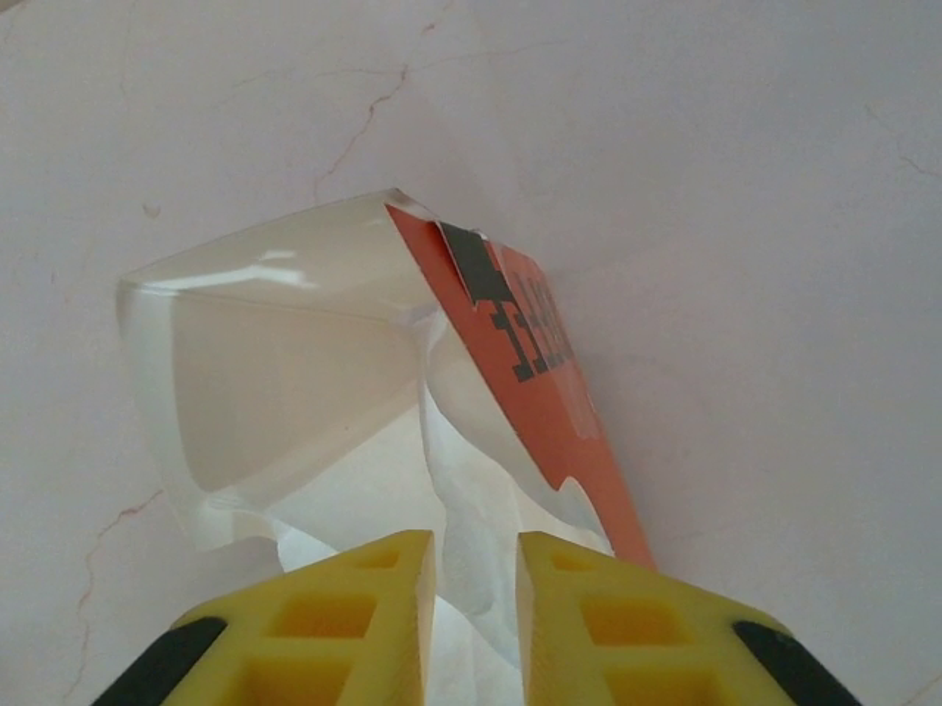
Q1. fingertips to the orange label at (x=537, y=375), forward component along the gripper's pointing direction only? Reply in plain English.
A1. Looking down the gripper's axis, the fingertips are behind the orange label at (x=537, y=375) by 31 mm.

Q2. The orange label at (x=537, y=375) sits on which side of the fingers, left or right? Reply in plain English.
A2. To grasp the orange label at (x=537, y=375), the jaws have to slide right.

